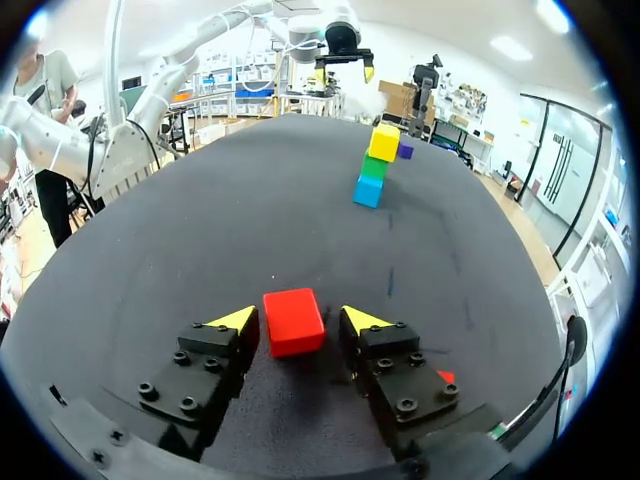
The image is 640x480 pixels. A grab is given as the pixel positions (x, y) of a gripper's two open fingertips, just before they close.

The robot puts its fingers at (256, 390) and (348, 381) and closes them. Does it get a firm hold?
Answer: No

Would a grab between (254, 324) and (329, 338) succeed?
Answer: Yes

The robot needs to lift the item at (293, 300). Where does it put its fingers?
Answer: [[251, 334], [333, 325]]

